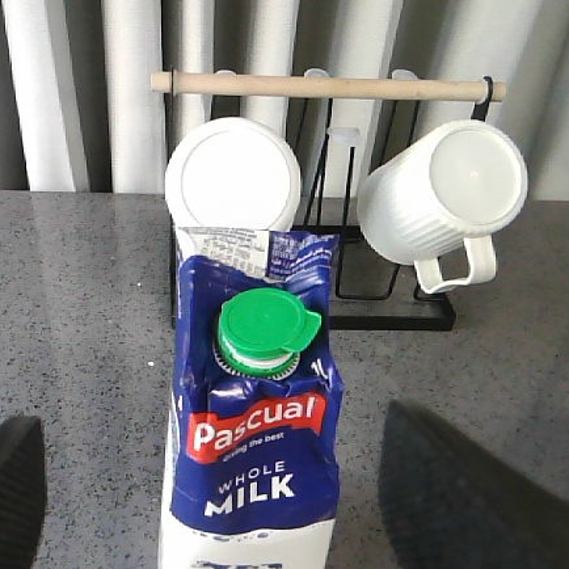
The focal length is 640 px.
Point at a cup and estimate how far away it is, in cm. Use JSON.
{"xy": [449, 190], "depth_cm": 40.3}
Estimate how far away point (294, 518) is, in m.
0.25
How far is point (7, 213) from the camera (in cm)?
60.2
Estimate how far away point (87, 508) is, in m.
0.37
